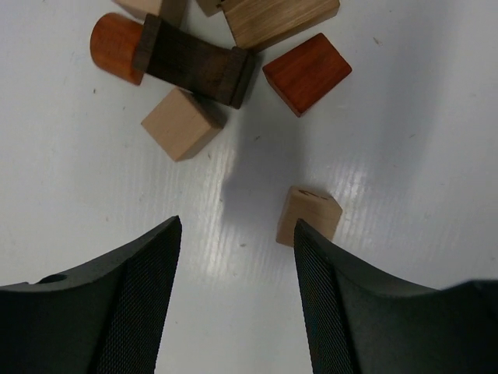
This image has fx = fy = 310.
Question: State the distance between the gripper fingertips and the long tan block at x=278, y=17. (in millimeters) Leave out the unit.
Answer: 115

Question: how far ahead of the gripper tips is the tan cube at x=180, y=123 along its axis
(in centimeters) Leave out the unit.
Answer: 5

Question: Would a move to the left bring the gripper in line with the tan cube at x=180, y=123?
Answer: Yes

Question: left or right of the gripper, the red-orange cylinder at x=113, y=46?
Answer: left

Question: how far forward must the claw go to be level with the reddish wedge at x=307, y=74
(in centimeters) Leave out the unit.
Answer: 7

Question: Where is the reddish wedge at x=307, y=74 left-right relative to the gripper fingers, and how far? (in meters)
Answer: 0.04 to the right

